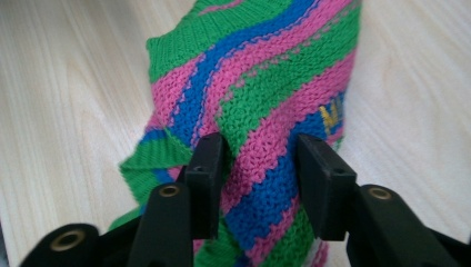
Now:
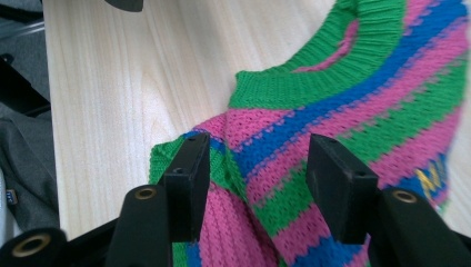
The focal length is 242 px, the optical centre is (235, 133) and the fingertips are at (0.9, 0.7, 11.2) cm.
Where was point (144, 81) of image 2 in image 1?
[70, 73]
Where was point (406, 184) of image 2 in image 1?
[311, 120]
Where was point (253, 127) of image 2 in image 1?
[174, 92]
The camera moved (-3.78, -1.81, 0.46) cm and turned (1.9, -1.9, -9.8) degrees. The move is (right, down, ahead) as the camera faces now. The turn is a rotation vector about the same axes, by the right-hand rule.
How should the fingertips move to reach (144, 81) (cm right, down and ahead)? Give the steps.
In image 1: (70, 73)
Lens distortion: small
With the camera's turn undone = (70, 73) rotated by (-1.9, 1.9, 9.8) degrees = (94, 57)
Disparity in x = 94 - 144 = -50 px
Pixels from centre = 94 - 235 = -141 px
Depth = (focal length * move right - pixels from centre * move ahead) / disparity = (242 * (-3.78) - (-141) * 0.46) / (-50) = (-914.76 - (-64.86)) / (-50) = -849.9 / (-50) = 17.0 cm
Right of the camera = (x - centre x) * depth / focal length = (144 - 235) * 17.0 / 242 = -6.4 cm
Down from the camera = (y - centre y) * depth / focal length = (81 - 133) * 17.0 / 242 = -3.7 cm
Offset = (right, down, depth) - fingertips = (-6.4, -3.7, 17.0) - (0.9, 0.7, 11.2) = (-7.3, -4.4, 5.8) cm
Between the fingers? no
